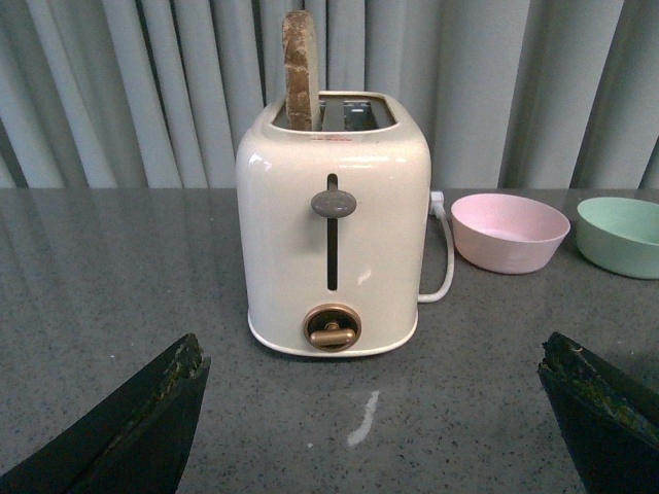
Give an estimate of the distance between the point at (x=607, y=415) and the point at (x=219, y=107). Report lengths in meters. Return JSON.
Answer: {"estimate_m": 0.573}
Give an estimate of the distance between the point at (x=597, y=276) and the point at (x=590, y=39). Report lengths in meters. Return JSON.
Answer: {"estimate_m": 0.313}
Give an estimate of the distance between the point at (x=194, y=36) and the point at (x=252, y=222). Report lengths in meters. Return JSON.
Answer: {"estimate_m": 0.381}
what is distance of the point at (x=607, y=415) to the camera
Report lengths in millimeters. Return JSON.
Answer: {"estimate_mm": 78}
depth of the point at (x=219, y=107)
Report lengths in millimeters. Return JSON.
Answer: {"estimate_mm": 562}
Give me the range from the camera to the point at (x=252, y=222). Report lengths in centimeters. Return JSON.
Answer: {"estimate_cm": 25.5}
